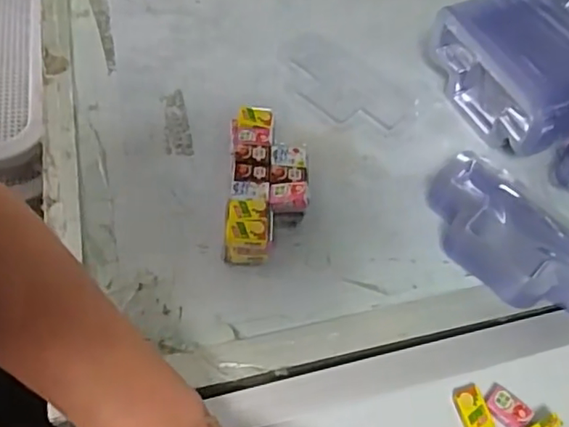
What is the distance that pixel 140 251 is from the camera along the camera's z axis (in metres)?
0.414

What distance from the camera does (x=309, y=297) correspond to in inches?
15.69

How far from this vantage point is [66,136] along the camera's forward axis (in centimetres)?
46.8

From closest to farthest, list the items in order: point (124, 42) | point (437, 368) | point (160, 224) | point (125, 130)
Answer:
point (437, 368) < point (160, 224) < point (125, 130) < point (124, 42)

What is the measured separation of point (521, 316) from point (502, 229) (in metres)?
0.061

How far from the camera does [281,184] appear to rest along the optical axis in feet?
1.325

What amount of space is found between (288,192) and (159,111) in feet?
0.509

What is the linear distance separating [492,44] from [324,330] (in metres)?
0.283

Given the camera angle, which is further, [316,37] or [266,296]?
[316,37]

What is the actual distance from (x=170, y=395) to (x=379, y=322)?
0.507 ft

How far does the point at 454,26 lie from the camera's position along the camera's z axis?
0.480 metres

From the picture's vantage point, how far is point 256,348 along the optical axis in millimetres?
375

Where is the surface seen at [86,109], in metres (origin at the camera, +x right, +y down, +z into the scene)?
(-0.162, -0.085, 0.487)

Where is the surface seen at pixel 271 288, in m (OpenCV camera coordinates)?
(-0.009, 0.052, 0.401)

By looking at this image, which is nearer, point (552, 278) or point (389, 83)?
point (552, 278)

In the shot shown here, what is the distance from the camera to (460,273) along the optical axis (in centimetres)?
41.3

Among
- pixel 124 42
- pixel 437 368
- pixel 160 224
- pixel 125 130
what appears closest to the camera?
pixel 437 368

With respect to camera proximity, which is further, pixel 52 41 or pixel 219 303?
pixel 52 41

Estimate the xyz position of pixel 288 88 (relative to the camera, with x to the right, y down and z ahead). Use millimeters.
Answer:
(4, -108, 502)

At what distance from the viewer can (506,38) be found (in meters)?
0.479

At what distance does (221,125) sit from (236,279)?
0.449ft

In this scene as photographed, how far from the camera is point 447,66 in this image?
19.64 inches

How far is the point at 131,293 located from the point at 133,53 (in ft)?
0.794
